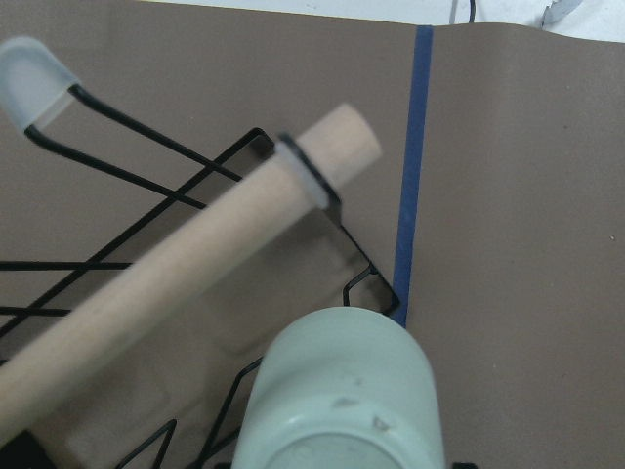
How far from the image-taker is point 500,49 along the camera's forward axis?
10.58 inches

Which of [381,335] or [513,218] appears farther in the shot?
[513,218]

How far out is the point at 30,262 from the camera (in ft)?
0.91

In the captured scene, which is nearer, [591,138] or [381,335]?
[381,335]

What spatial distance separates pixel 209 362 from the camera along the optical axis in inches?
10.74

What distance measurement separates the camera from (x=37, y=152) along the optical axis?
0.920 feet

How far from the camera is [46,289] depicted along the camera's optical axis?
27.8 cm

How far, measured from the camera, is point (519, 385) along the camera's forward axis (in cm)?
26.8

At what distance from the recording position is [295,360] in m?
0.14

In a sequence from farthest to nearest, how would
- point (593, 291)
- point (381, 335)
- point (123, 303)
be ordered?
point (593, 291) → point (381, 335) → point (123, 303)

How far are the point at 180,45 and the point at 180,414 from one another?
8.83 inches

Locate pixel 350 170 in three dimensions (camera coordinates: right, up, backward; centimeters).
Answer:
(0.8, 1.4, -9.3)

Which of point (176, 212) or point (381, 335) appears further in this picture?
point (176, 212)

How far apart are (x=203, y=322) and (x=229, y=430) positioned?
0.07 meters

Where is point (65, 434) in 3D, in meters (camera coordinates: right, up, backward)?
(-0.150, -0.120, -0.275)

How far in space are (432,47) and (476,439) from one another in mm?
235

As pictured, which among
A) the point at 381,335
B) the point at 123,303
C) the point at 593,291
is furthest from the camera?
the point at 593,291

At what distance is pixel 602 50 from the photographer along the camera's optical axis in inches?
10.55

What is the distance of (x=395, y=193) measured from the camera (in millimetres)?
273

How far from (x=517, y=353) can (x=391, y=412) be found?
0.596ft

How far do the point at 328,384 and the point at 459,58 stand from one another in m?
0.22

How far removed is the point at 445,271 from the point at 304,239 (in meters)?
0.09

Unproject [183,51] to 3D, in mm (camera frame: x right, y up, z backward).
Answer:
(-80, 114, -279)
